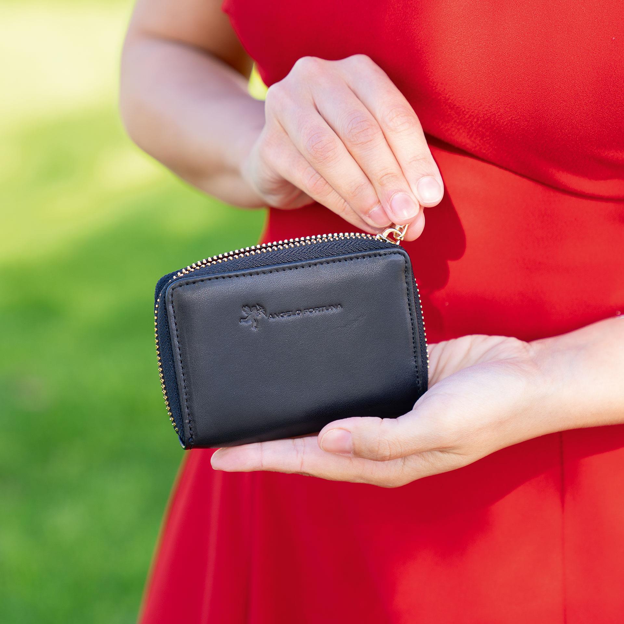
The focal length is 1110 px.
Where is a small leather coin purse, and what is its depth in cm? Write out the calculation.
Pixel: (289, 338)
Edge pixels: (158, 370), (421, 308)
Apparent span = √((421 - 158)² + (370 - 308)²) = 270 px
Physical span ≈ 11.2 cm
Distance = focal length · physical span / apparent span = 1110 · 11.2 / 270 = 46.0 cm
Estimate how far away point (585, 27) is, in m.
0.434
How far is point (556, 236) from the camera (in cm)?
47.3
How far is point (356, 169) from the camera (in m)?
0.457
